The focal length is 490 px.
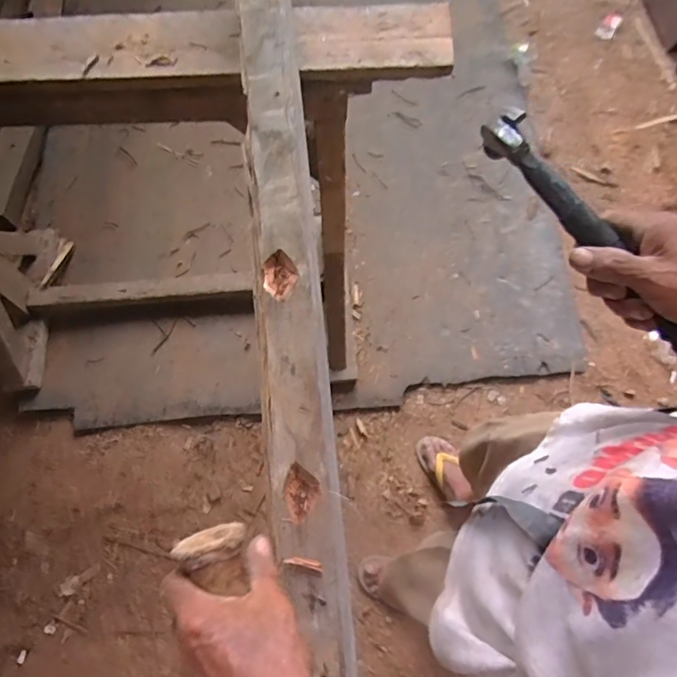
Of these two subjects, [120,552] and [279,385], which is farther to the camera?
[120,552]

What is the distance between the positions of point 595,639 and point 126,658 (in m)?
1.164

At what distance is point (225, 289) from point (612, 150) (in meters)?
1.189

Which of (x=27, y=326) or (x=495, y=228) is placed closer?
(x=27, y=326)

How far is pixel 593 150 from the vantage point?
1.505 metres

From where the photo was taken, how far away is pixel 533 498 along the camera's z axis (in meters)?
0.428

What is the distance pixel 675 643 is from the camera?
0.725 feet

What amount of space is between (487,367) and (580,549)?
1.010 meters

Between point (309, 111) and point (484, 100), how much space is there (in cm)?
106.1

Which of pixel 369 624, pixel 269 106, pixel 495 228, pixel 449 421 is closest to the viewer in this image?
pixel 269 106

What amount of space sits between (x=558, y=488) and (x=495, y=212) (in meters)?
1.219

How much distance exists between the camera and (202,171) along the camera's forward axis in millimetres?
1435

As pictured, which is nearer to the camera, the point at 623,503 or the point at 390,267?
the point at 623,503

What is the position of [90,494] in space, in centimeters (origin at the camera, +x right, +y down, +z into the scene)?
(-60.2, 37.9, 115.1)

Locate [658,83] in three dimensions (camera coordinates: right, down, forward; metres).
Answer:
(0.941, -0.749, 1.542)

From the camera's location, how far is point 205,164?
143.3 centimetres

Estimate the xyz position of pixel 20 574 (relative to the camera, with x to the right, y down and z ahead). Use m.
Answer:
(-0.753, 0.559, 1.104)

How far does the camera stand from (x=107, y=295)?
1234mm

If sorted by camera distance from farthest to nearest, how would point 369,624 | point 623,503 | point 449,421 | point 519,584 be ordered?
point 449,421 → point 369,624 → point 519,584 → point 623,503

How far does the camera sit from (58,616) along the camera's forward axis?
1.083 m

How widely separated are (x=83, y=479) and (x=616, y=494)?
119.1 centimetres

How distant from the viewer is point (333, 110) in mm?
731

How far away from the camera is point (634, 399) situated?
1.284m
